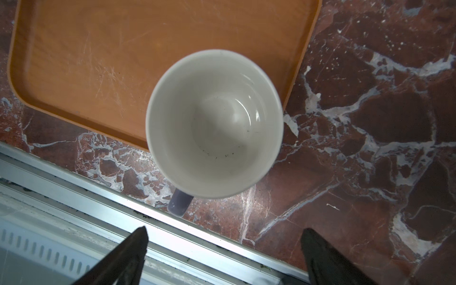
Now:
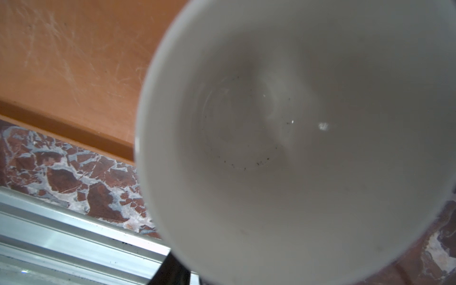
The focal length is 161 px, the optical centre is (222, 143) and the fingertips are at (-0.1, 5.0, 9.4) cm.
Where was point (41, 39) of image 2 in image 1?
[105, 82]
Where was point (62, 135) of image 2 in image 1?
[113, 135]
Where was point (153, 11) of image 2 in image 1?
[167, 62]
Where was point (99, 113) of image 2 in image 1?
[134, 122]
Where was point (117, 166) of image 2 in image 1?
[143, 157]
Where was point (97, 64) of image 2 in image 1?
[135, 93]
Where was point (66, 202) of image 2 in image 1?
[109, 183]
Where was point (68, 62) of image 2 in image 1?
[119, 93]
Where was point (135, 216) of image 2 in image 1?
[152, 194]
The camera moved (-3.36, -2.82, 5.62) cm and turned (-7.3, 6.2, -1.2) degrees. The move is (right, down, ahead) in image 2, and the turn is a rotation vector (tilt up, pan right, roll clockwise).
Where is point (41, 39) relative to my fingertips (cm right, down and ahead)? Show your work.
Same point in image 1: (105, 82)
Lens distortion: small
With the camera's turn undone = (105, 82) rotated by (7.3, -6.2, 1.2) degrees = (69, 47)
Disparity in x = 69 − 41 = 28 px
Pixels from centre = 69 − 222 = -153 px
Depth = (focal length × move right − pixels from centre × move ahead) ÷ disparity = (161 × (-3.36) − (-153) × 5.62) ÷ 28 = (-540.96 − (-859.86)) ÷ 28 = 318.9 ÷ 28 = 11.4 cm
Right of the camera ≈ -12.8 cm
Down from the camera ≈ -6.9 cm
Offset = (right, down, depth) − fingertips = (-12.8, -6.9, 11.4) − (-0.1, 5.0, 9.4) = (-12.7, -11.9, 2.0) cm
Would closing now pinch that exact spot? no
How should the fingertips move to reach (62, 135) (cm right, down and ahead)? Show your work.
Same point in image 1: (113, 135)
Lens distortion: small
With the camera's turn undone = (113, 135) rotated by (7.3, -6.2, 1.2) degrees = (84, 110)
Disparity in y = 110 − 135 = -25 px
Pixels from centre = 110 − 143 = -33 px
Depth = (focal length × move down − pixels from centre × move ahead) ÷ disparity = (161 × (-2.82) − (-33) × 5.62) ÷ (-25) = (-454.02 − (-185.46)) ÷ (-25) = -268.56 ÷ (-25) = 10.7 cm
Right of the camera = (x − centre x) × depth ÷ focal length = (62 − 222) × 10.7 ÷ 161 = -10.6 cm
Down from the camera = (y − centre y) × depth ÷ focal length = (135 − 143) × 10.7 ÷ 161 = -0.5 cm
Offset = (right, down, depth) − fingertips = (-10.6, -0.5, 10.7) − (-0.1, 5.0, 9.4) = (-10.5, -5.5, 1.3) cm
Would closing now pinch that exact spot? no
